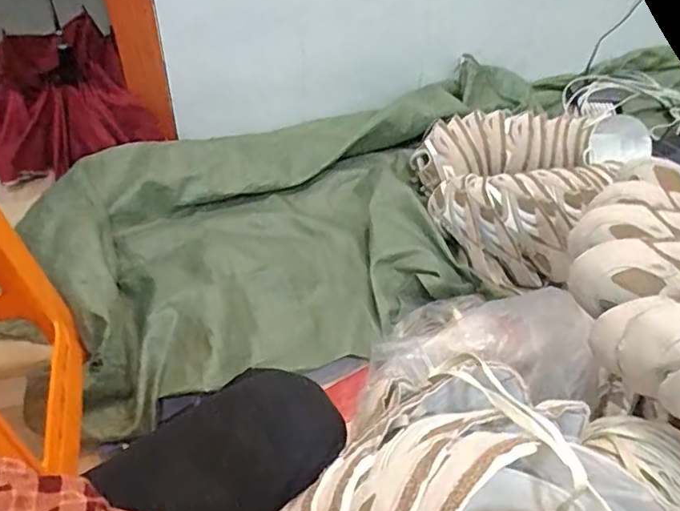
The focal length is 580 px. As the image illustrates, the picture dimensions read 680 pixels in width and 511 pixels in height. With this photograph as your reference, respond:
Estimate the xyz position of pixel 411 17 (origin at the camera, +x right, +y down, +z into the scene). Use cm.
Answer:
(16.7, -55.9, 136.7)

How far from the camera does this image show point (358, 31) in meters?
1.336

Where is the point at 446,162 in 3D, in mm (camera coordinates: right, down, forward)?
(209, -182, 1146)

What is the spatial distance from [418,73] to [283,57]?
0.375 metres

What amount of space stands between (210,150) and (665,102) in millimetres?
1142

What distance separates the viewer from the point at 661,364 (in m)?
0.480

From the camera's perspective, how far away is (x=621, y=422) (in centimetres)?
52.8

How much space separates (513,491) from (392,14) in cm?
117.7

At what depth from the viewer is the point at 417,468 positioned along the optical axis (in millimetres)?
352

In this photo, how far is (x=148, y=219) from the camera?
1088 millimetres

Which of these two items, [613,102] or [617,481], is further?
[613,102]

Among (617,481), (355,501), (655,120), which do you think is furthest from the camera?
(655,120)

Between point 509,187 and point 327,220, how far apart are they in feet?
1.149

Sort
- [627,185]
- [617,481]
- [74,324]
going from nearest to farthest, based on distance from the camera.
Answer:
[617,481]
[627,185]
[74,324]

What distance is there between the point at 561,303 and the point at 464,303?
149 mm

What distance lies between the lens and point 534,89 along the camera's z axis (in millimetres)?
1474

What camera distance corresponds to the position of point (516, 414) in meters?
0.376

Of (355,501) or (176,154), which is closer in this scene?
(355,501)

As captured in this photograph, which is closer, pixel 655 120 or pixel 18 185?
pixel 18 185

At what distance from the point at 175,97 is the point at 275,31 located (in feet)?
0.850

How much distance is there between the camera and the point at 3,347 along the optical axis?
929 millimetres

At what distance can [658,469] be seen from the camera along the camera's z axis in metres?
0.482

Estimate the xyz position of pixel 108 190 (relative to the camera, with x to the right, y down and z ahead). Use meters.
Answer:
(-0.421, -0.119, 1.061)
